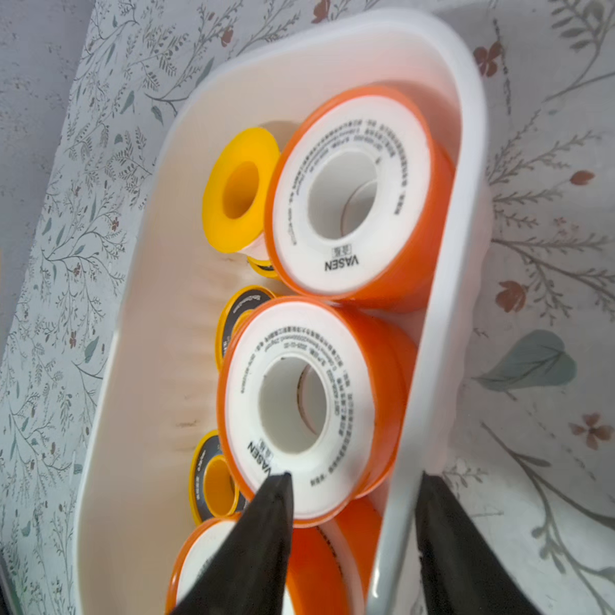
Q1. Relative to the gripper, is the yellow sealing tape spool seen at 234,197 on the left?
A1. yep

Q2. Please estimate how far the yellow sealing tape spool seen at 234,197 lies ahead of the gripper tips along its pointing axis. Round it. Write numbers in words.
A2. five inches

